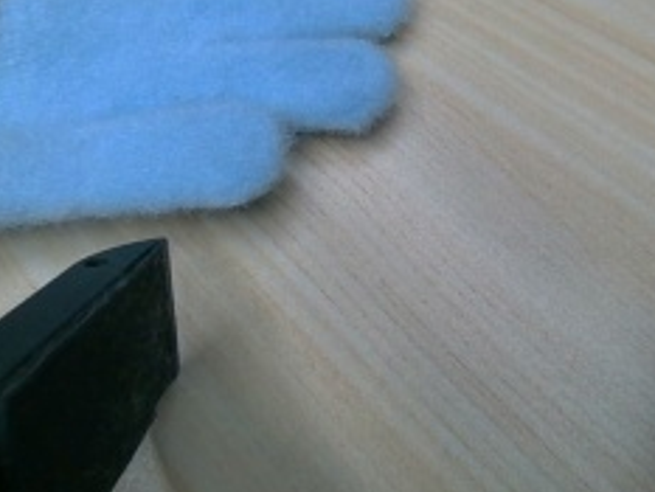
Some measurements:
(1) Checking: how far is the spot at pixel (x=113, y=310) from my camera right now?
[A] 35 mm
[B] 72 mm
Solution: [B] 72 mm
(2) Checking: how far is the spot at pixel (x=417, y=35) from my camera right now?
[A] 129 mm
[B] 59 mm
[C] 621 mm
[D] 283 mm
Solution: [A] 129 mm
(3) Checking: how far is the spot at pixel (x=482, y=215) from my camera right now?
[A] 53 mm
[B] 26 mm
[C] 13 mm
[D] 109 mm
Solution: [D] 109 mm
(4) Checking: how far is the spot at pixel (x=524, y=74) from my camera right now?
[A] 122 mm
[B] 226 mm
Solution: [A] 122 mm
